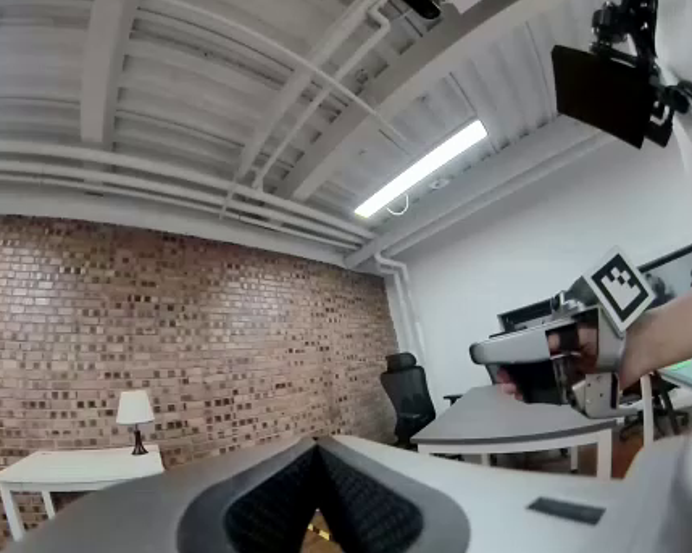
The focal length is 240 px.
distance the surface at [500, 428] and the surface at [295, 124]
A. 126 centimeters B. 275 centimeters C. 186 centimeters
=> C
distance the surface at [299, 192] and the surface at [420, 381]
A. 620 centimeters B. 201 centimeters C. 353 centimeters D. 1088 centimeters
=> B
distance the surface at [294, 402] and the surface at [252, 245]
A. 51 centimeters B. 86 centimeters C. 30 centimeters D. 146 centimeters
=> D
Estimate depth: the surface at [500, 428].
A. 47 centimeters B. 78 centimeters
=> B
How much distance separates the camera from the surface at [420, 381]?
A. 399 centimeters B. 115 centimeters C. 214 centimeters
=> C
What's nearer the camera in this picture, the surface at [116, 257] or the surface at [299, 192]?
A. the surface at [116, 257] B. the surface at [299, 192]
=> A
